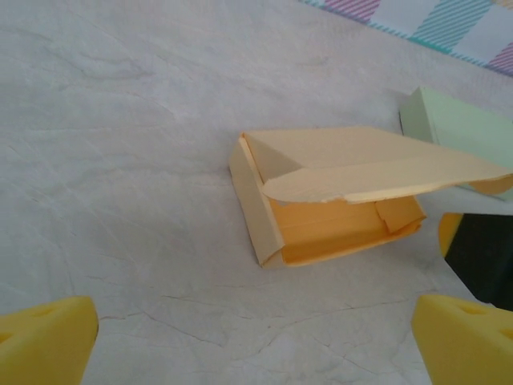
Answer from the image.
what sideways move puts the gripper in line with the paper box located at (326,192)?
[A] 3.7 cm left [B] 3.7 cm right
Answer: [B]
Question for the scene: gripper goes 6 cm ahead in its facing direction — is the paper box located at (326,192) still beyond it?
[A] Yes [B] No
Answer: [A]
